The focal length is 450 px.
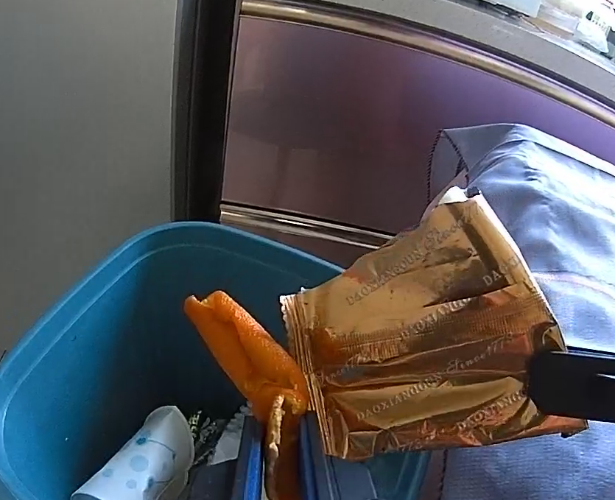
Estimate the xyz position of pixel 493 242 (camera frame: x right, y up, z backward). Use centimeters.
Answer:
(5.9, 0.4, -13.6)

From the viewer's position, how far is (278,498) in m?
0.107

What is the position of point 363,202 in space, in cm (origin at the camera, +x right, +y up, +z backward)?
(8.3, 7.2, -66.8)

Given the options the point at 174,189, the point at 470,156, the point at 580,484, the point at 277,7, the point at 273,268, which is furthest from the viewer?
the point at 174,189

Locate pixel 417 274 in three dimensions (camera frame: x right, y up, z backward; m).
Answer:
(0.036, -0.007, -0.145)

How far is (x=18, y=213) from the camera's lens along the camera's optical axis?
59.2 centimetres

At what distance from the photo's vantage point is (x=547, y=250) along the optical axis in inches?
8.72

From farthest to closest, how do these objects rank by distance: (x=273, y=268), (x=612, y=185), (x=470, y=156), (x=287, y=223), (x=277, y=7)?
(x=287, y=223) > (x=277, y=7) > (x=470, y=156) > (x=612, y=185) > (x=273, y=268)

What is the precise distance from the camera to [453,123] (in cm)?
57.6

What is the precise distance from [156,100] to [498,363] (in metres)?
0.476

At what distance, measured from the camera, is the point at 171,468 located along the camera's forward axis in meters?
0.228

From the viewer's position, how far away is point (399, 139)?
23.59 inches

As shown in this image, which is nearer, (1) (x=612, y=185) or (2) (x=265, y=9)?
(1) (x=612, y=185)

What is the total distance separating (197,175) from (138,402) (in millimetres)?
446

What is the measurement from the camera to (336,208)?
0.680 meters

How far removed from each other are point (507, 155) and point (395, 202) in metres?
0.338

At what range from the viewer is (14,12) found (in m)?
0.402

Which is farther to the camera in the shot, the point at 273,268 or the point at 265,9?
the point at 265,9

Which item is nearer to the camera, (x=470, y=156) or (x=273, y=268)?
(x=273, y=268)

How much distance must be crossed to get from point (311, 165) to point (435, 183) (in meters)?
0.209

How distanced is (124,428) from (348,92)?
471 mm

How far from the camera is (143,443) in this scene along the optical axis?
225 millimetres

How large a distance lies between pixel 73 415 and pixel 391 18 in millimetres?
529
